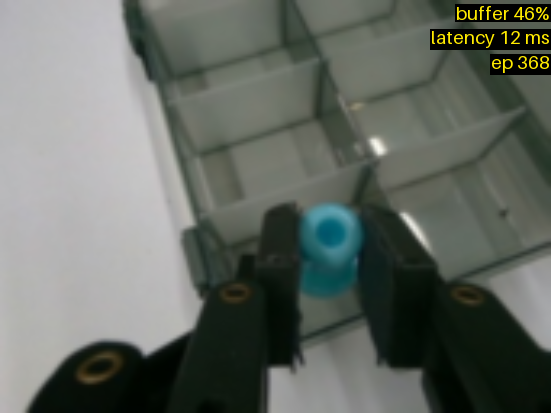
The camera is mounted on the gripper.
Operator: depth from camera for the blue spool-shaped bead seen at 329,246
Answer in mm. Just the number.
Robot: 85
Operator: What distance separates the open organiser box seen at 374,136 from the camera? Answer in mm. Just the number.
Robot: 179
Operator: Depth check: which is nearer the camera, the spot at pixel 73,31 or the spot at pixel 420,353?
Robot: spot at pixel 420,353
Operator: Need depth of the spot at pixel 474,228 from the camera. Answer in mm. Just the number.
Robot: 161
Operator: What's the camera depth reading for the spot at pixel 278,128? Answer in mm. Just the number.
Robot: 181
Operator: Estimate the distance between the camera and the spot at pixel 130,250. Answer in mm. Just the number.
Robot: 168
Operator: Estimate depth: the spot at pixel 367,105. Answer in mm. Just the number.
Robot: 185
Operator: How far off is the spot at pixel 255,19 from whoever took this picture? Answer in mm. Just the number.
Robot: 178
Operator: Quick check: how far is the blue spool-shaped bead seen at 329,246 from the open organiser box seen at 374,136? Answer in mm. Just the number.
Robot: 109
